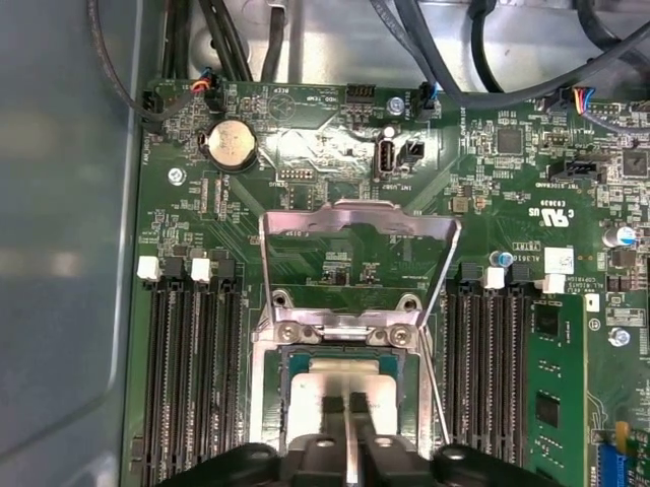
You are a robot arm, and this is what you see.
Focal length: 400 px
> I need the actual distance from the round coin battery @ (231, 141) to the point at (242, 174), not the on-screen one.
The distance is about 0.6 inches.
> The chip @ (350, 377): less than 5 inches from camera? Return a boolean.
False
> Depth of the cover @ (356, 211) from the viewer?
4.5 inches, roughly.
> What is the depth value of the socket @ (269, 401)?
It's roughly 6.5 inches from the lens.
